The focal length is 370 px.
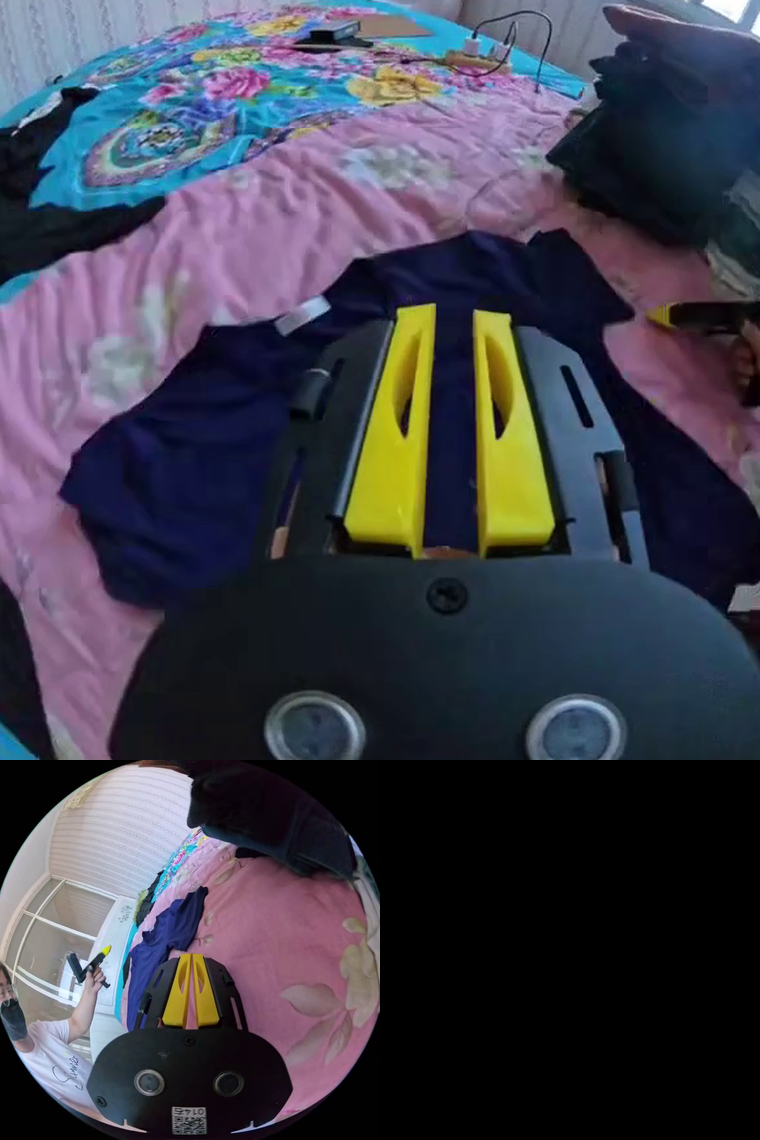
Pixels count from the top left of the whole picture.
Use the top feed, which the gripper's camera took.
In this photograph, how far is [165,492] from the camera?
27.5 cm

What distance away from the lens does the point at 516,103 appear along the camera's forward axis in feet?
1.967

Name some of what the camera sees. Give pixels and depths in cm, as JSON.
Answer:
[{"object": "spread dark blue shirt", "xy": [222, 440], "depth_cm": 29.6}]

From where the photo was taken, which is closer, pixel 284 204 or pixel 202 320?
pixel 202 320

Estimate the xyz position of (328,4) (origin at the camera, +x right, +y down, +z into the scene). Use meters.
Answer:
(-0.312, -1.448, 0.974)

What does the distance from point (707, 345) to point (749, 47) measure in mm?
381

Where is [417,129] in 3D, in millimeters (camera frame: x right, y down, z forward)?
(46, -413, 515)

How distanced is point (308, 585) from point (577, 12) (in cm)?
188.2

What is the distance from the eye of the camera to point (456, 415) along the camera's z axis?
12.20 inches

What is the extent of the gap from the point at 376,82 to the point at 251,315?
0.617 metres

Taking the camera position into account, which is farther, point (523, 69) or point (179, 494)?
point (523, 69)

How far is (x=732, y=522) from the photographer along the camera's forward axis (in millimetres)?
244

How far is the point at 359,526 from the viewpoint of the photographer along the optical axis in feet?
0.226

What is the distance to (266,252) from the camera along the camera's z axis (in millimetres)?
380

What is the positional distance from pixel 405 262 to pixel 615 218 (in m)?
0.349

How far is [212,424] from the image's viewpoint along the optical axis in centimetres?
30.1

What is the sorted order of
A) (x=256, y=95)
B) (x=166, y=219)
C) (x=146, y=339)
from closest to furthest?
(x=146, y=339), (x=166, y=219), (x=256, y=95)

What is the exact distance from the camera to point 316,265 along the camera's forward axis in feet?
1.233
